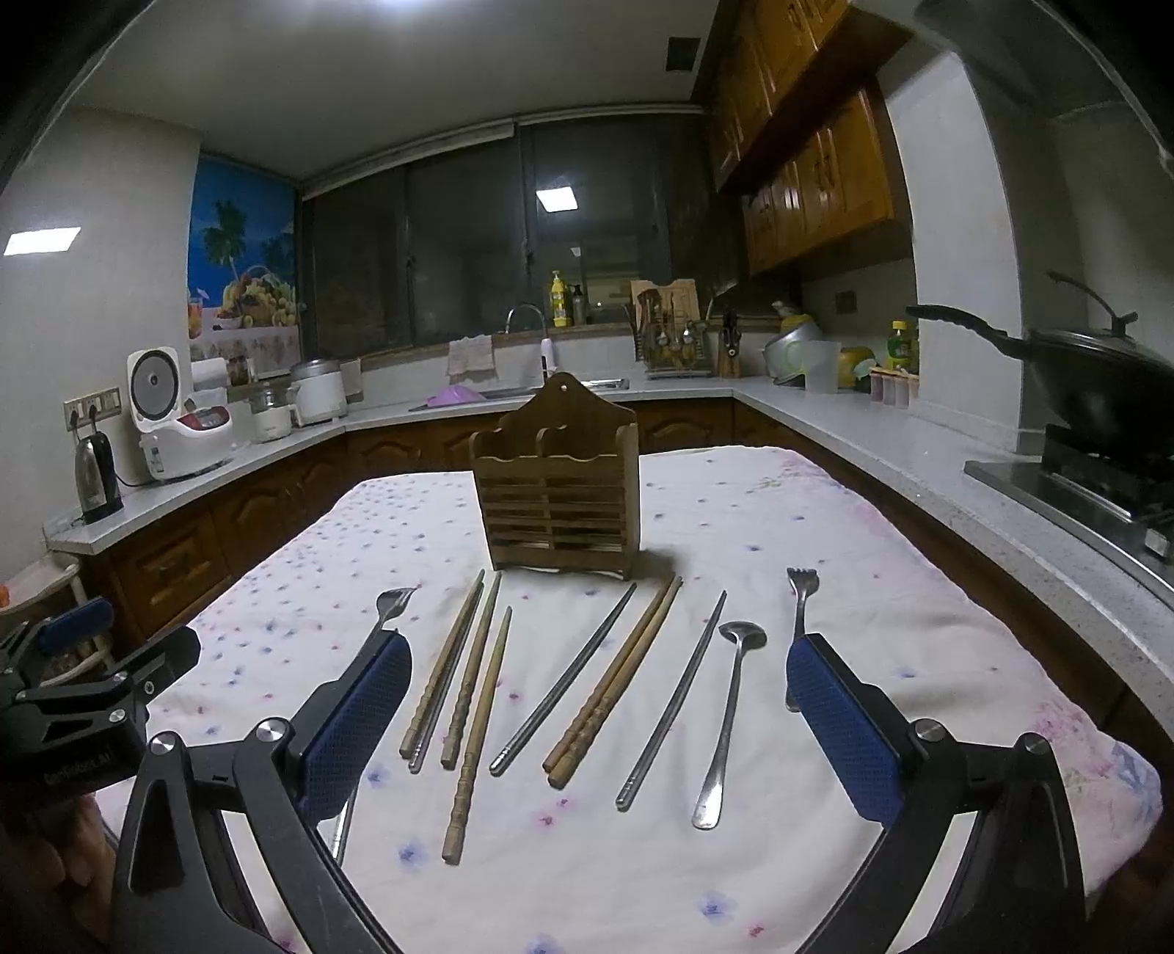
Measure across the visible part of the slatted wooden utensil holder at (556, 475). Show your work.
True size ~ 18.8 cm
Edges: (553, 376), (556, 568)
Size in pixels = sqrt((556 - 553)**2 + (568 - 376)**2) = 192 px
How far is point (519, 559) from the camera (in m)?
0.44
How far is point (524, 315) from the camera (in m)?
1.99
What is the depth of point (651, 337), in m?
1.71
